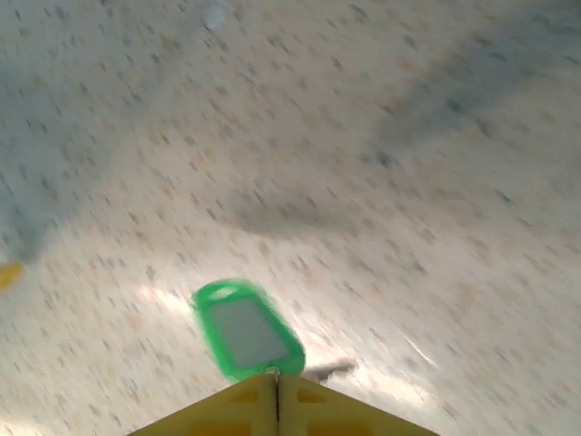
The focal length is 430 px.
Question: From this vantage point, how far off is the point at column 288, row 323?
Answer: about 6.3 in

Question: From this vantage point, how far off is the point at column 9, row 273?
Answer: about 6.6 in

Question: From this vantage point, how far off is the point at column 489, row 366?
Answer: about 6.0 in

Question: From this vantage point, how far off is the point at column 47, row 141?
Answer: about 6.3 in

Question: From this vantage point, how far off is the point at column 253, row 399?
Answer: about 3.1 in

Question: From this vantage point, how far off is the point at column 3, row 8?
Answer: about 6.0 in

